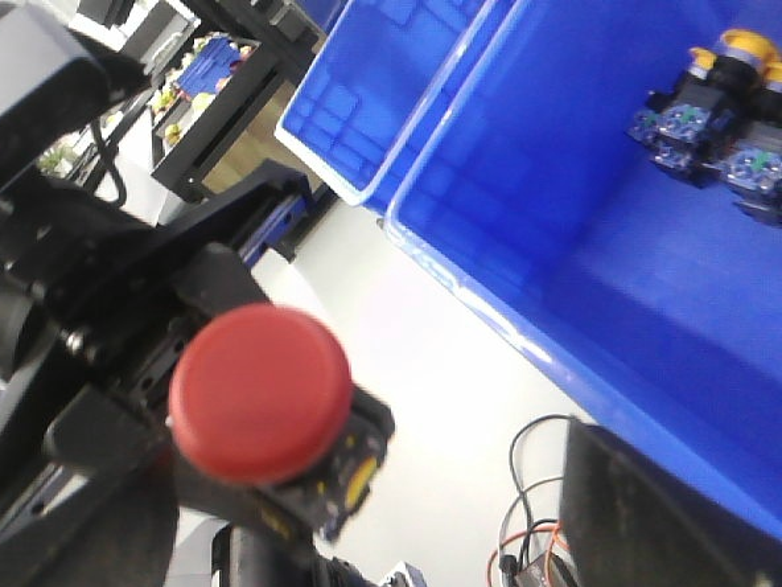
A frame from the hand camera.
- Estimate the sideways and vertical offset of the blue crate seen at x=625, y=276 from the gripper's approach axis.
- 19.8 centimetres to the right, 8.4 centimetres down
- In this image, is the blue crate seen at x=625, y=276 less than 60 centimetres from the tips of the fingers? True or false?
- True
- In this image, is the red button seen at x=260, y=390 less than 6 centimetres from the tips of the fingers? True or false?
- True
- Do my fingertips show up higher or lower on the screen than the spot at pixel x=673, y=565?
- Higher
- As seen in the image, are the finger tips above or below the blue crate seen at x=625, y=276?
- Below
